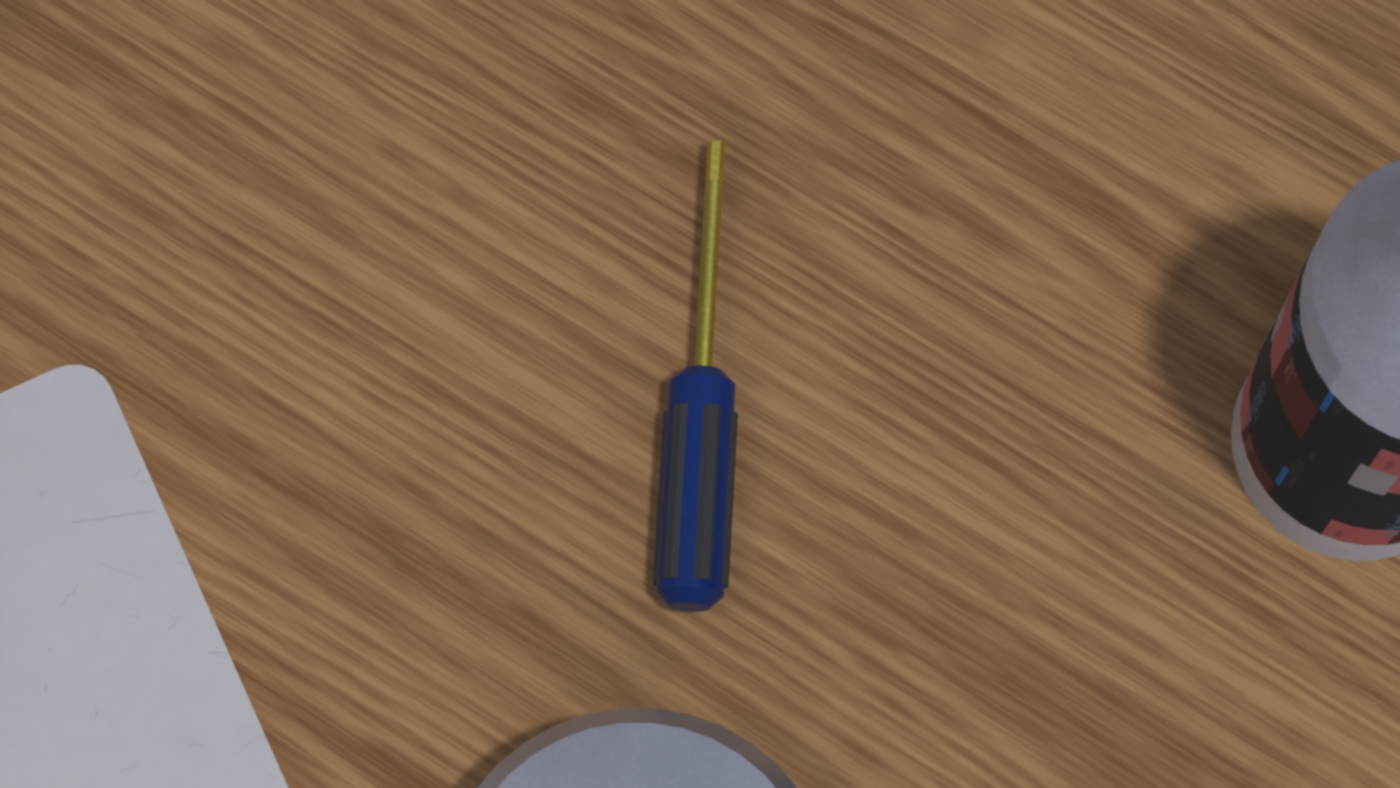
Input: What's the distance from my viewpoint to the screwdriver near [698, 446] in centimeters? Leave out the unit.
Output: 71.4
Input: I'd like the distance from the camera to pixel [419, 375]. Measure in centimeters. Leave out the unit.
Output: 73.6
Input: If I'm looking through this camera, how far away is pixel [1056, 637] in centimeters? Leave out the unit.
Output: 71.6
Input: Can you tell how far pixel [345, 763] is from the camera in centimeters? Leave out the unit.
Output: 71.1
Input: Can you tell how far pixel [1267, 374] is from the camera in centimeters? Leave out the unit.
Output: 67.6
Input: Pixel [719, 390] — depth in centimeters? Leave out the unit.
Output: 71.9
